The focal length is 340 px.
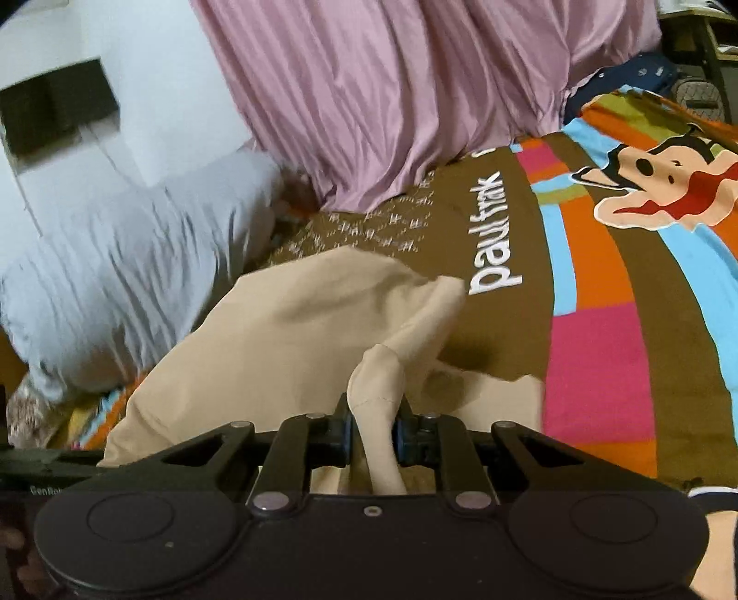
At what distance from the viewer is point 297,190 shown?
50.90 inches

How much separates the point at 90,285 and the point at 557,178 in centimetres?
101.3

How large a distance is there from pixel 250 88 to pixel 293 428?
4.530ft

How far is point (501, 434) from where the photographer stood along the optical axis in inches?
3.28

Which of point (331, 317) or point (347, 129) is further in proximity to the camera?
point (347, 129)

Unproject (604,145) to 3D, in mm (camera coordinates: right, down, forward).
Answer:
(469, -353, 519)

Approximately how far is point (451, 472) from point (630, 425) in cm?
19.6

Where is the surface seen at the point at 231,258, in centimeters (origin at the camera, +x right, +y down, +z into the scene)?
(-35.9, -15.0, 80.9)

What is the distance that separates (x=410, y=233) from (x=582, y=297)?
0.376 meters

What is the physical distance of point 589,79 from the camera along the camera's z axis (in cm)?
73.3

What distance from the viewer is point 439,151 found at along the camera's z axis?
894mm

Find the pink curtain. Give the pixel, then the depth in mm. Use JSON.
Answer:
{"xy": [415, 93], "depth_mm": 829}

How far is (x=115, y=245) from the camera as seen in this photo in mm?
663

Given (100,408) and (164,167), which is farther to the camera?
(164,167)

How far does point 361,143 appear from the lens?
908 millimetres

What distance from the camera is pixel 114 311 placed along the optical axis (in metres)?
0.633

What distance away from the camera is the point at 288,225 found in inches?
45.68

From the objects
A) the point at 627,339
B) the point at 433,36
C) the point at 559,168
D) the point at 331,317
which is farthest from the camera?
the point at 433,36
